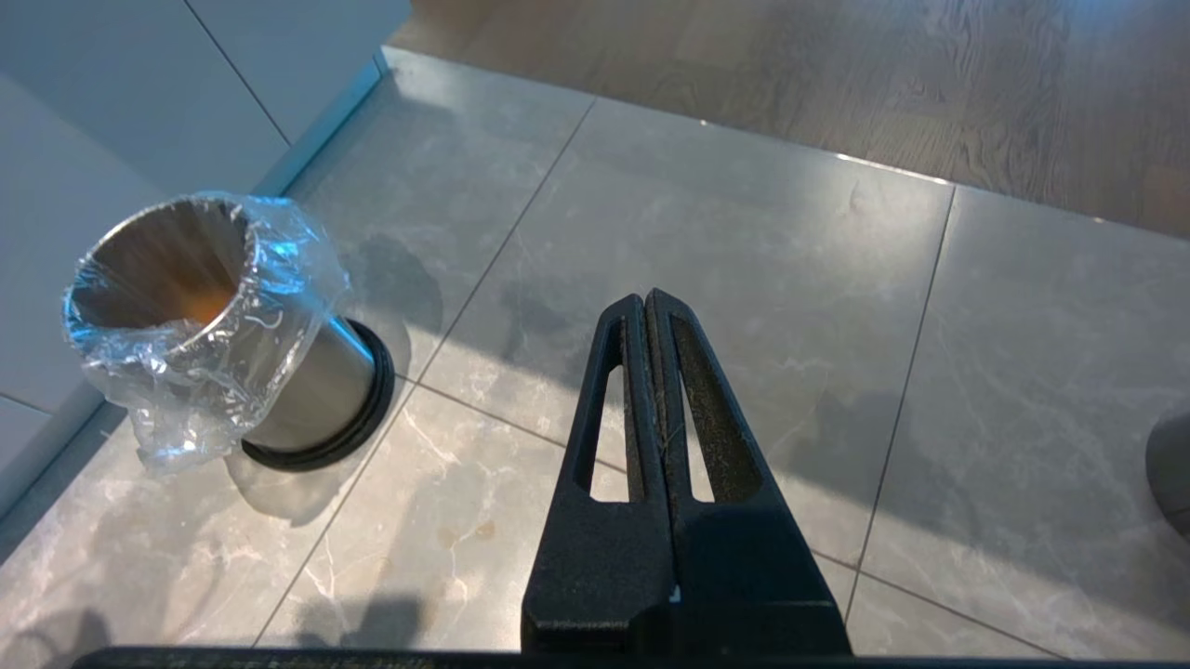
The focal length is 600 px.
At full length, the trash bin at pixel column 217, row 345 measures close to 33.3 cm.
